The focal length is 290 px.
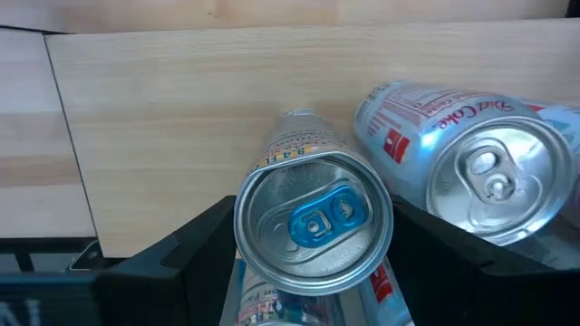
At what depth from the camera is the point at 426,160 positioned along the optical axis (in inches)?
4.57

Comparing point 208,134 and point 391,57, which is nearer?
point 391,57

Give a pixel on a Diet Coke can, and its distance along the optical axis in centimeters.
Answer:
(479, 172), 11.2 centimeters

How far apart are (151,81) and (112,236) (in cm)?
15.2

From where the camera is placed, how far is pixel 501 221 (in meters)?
0.12

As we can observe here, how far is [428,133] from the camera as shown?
0.388 ft

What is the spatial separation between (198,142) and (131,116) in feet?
0.18

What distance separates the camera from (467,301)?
62mm

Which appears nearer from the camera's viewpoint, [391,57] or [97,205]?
[391,57]

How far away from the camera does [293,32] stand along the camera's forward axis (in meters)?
0.21

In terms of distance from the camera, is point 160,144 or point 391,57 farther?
point 160,144

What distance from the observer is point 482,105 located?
11.2 cm

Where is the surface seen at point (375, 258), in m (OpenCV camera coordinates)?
(0.029, 0.031, 0.096)

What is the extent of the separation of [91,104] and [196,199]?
0.11 m

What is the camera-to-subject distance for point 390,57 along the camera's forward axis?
0.22m

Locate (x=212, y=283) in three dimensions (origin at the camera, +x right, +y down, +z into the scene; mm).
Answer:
(-20, 32, 79)

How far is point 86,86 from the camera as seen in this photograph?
0.748ft

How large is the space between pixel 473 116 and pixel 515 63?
0.515 feet
